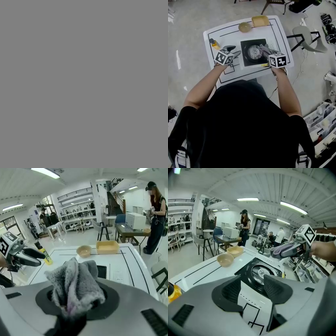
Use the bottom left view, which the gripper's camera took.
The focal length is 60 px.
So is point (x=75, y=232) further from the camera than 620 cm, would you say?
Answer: No.
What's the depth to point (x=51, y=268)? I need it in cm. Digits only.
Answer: 41.0
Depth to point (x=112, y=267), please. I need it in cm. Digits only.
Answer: 34.4
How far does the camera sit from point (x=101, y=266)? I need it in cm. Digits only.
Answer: 26.4
